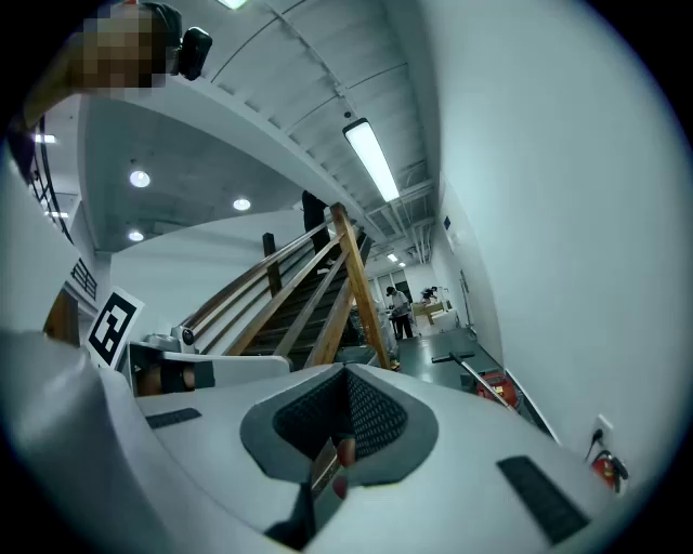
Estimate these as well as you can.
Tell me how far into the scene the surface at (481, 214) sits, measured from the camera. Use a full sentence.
The surface at (481, 214) appears at a camera distance of 1.00 meters.

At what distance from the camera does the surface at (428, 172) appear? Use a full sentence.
The distance between the camera and the surface at (428, 172) comes out to 1.90 meters.

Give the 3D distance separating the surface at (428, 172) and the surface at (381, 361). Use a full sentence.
The estimated distance from the surface at (381, 361) to the surface at (428, 172) is 2.55 meters.

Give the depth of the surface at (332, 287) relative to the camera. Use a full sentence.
From where the picture was taken, the surface at (332, 287) is about 1.99 meters away.

